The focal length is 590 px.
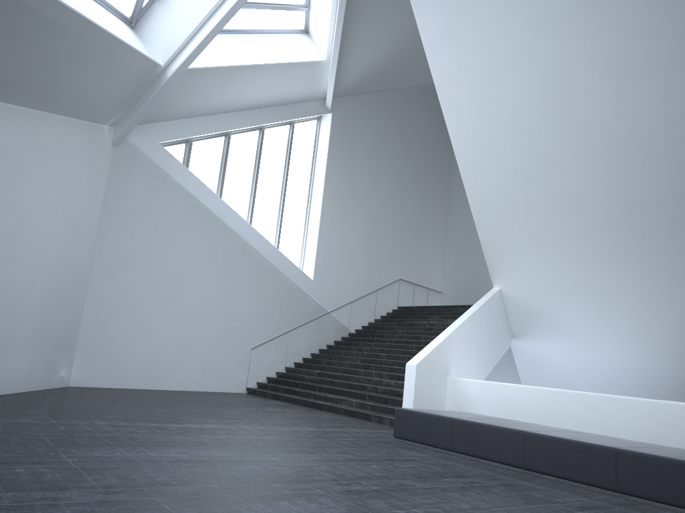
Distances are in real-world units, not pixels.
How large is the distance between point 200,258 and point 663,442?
1139 centimetres

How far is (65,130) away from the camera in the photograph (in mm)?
11389

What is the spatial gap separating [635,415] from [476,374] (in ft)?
18.2

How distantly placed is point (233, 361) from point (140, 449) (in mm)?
10439

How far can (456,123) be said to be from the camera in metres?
13.5

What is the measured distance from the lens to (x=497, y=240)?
50.6 feet

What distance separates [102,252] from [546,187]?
1006 centimetres

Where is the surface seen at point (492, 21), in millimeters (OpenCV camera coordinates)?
(2734, -4292, 10799)

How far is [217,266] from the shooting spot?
16.3 m

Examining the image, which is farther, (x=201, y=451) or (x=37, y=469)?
(x=201, y=451)

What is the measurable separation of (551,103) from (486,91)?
150cm

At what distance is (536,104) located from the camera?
1136 cm

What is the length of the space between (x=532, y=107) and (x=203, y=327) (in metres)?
9.88

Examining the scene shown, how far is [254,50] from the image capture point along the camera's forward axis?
50.7 feet

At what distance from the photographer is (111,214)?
13.9 metres

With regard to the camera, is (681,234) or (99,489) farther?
(681,234)

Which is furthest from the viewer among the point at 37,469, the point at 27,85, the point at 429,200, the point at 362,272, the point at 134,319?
the point at 429,200

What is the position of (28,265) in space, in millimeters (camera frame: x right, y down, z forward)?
(-5519, 159, 10425)

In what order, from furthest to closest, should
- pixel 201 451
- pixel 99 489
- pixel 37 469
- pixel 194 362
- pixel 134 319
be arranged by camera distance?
pixel 194 362, pixel 134 319, pixel 201 451, pixel 37 469, pixel 99 489

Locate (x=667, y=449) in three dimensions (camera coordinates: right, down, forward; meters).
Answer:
(3.64, 2.16, 6.64)

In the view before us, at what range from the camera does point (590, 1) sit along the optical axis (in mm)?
9186

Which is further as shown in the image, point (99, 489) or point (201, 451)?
point (201, 451)

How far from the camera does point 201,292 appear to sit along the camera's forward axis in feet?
52.1
